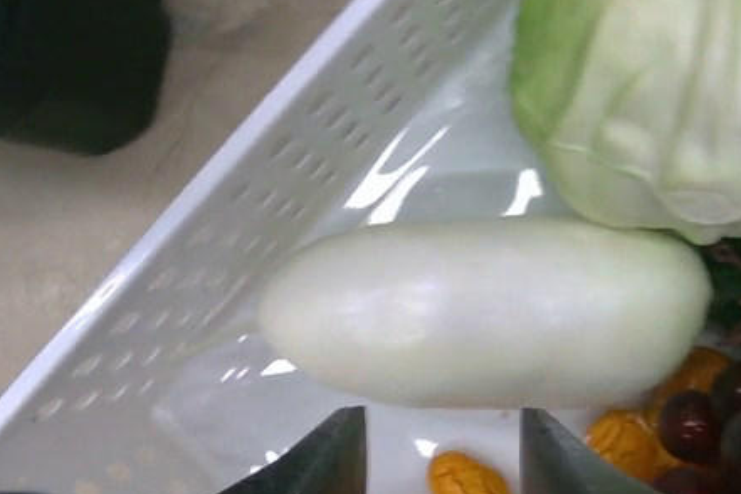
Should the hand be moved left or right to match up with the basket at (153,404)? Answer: Left
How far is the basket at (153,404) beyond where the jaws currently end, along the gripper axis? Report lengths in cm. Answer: 6.2 centimetres
